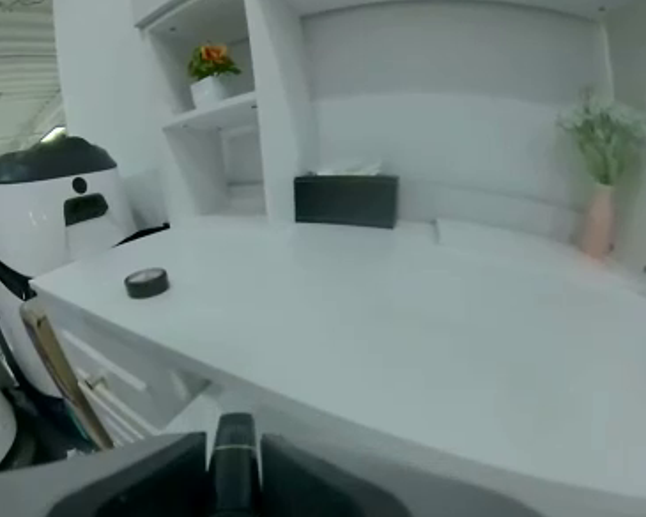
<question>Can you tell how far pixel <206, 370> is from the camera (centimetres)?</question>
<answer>Roughly 15.1 cm from the viewpoint.</answer>
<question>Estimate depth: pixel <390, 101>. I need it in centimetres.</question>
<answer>60.3 cm from the camera.</answer>
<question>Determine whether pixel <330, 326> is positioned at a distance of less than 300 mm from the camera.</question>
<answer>Yes</answer>
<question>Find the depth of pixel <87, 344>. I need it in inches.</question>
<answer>10.1 in or so.</answer>
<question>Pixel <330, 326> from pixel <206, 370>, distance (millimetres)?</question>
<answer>Estimated: 100 mm.</answer>
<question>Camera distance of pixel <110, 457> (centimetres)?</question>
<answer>Somewhere near 5.3 cm.</answer>
